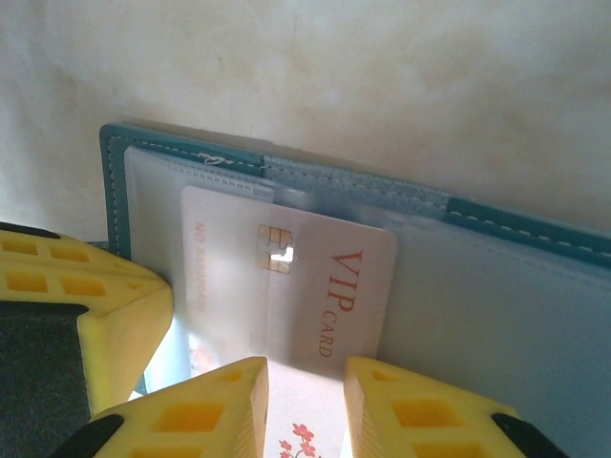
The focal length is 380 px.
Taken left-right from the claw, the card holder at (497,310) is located 38 mm to the right.
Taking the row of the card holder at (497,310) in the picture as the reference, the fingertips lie below it.
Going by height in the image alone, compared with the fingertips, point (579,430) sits lower.
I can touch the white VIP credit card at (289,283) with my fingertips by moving 5 mm to the left, 21 mm up and 10 mm forward.
